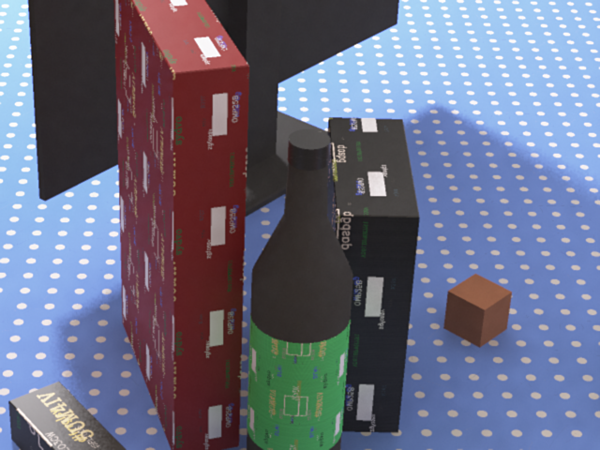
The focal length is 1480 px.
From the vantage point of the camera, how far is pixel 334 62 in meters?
1.853

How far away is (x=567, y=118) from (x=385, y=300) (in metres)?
0.657

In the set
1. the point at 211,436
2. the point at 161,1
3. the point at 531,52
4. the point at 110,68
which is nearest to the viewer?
the point at 161,1

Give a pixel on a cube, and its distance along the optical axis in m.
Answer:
(477, 309), 1.334 m

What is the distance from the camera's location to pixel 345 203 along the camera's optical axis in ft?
3.744

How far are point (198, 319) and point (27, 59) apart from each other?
2.570ft

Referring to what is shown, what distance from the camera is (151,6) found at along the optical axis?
1.116 m

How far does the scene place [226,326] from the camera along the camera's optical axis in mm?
1149

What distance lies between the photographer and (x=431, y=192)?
1587mm

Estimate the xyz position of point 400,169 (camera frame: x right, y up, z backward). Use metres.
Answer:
(0.081, 0.045, -1.192)

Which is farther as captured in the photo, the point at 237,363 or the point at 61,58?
the point at 61,58

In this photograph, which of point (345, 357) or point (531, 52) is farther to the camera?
point (531, 52)

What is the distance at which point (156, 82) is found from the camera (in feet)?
3.536

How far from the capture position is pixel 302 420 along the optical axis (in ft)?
3.707

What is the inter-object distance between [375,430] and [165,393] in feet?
0.593

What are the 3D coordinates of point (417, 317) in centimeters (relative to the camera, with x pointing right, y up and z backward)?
(11.1, -8.7, -138.8)

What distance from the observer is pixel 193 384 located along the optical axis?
46.01 inches

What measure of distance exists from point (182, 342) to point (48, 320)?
257 mm
